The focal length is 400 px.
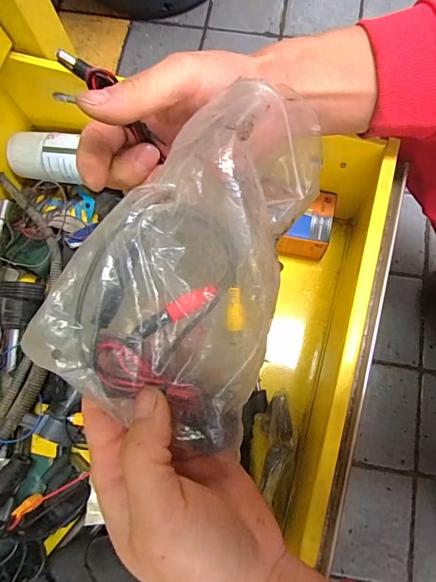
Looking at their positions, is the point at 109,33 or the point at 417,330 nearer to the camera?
the point at 417,330

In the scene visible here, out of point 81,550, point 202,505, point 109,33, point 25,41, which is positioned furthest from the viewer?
point 109,33

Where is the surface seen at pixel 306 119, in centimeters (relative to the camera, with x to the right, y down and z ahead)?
(5.2, -10.0, 23.0)

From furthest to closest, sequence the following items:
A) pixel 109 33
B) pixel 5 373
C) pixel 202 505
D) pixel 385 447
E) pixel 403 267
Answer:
pixel 109 33
pixel 403 267
pixel 385 447
pixel 5 373
pixel 202 505

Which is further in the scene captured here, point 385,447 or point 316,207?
point 385,447

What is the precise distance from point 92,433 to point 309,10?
3.088ft

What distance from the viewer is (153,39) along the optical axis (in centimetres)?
82.8

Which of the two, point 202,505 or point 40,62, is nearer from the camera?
point 202,505

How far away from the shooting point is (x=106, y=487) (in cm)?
20.4

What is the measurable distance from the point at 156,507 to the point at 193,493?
1.9 centimetres

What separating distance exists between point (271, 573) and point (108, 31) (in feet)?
3.17

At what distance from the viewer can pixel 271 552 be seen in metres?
0.22

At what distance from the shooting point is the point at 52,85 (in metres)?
0.42

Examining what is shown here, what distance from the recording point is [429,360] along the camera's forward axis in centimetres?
64.2

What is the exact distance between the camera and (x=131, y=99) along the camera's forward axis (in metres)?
0.23

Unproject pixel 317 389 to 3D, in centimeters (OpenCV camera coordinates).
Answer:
(11.1, 10.9, 43.8)

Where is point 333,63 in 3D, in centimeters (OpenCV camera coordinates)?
(8.2, -16.1, 27.8)

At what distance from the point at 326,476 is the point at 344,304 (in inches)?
9.01

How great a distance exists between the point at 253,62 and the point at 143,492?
26.3cm

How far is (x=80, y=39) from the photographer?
83.6 centimetres

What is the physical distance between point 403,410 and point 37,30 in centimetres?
67.7

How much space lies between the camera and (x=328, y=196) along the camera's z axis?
427 mm

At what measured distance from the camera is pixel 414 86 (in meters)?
0.28
